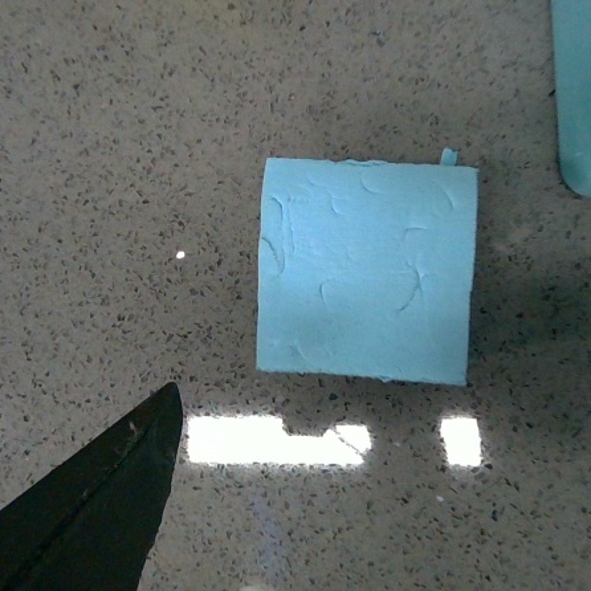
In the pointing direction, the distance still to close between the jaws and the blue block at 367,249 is 5.2 centimetres.
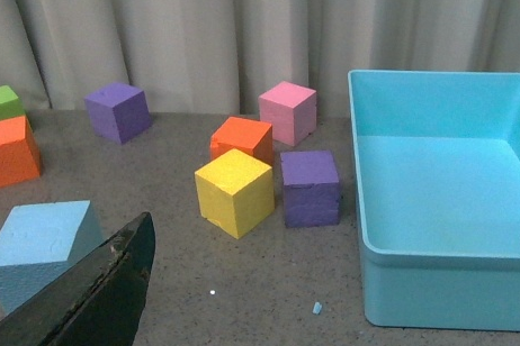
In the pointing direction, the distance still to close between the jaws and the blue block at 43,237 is 16.9 centimetres.
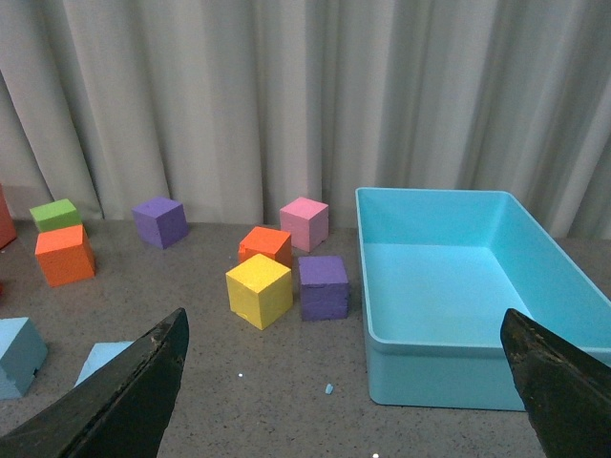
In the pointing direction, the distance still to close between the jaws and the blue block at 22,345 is 21.2 centimetres.
